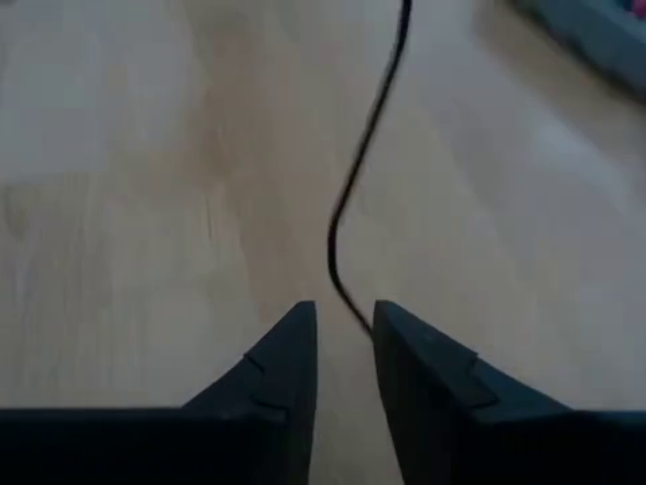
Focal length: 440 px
Query: What distance is the spot at (32, 315) from the camera at? No need to be exact.
Result: approx. 0.13 metres
Query: Can you tell how far the spot at (454, 330) is from the camera? No need to be exact.
Result: approx. 0.13 metres
Query: please estimate depth for the spot at (368, 229)
No need to be exact.
Result: approx. 0.15 metres
Query: Find the distance between the spot at (240, 50) and the spot at (390, 116). No need to be exact.
Result: approx. 0.08 metres
Query: How long would a straight line from the spot at (454, 330) to the spot at (564, 342) be? No need to be exact.
Result: approx. 0.03 metres
